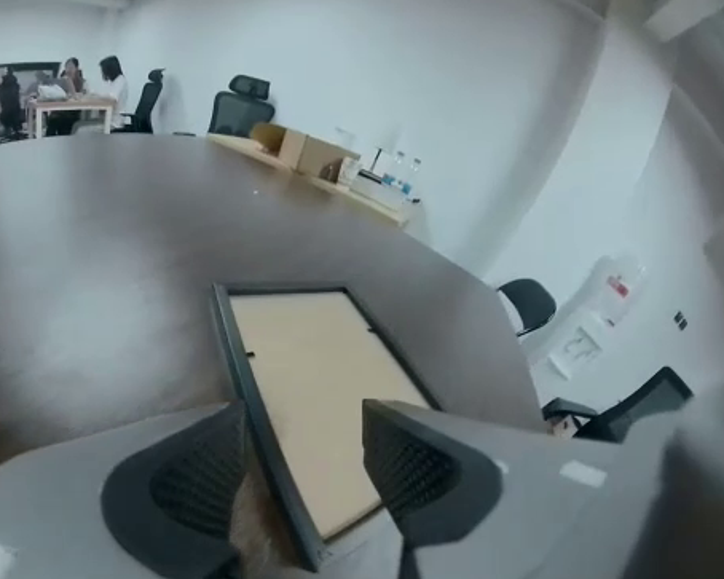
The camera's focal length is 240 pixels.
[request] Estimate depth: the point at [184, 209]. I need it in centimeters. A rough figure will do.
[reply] ~23 cm
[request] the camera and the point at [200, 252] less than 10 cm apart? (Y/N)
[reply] N
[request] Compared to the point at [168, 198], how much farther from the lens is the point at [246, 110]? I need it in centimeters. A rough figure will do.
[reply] ~110 cm
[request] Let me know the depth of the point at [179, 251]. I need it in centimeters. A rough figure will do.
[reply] ~17 cm
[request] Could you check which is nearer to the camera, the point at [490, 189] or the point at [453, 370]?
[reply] The point at [453, 370]
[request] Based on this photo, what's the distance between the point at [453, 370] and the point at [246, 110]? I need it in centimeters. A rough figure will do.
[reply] ~195 cm
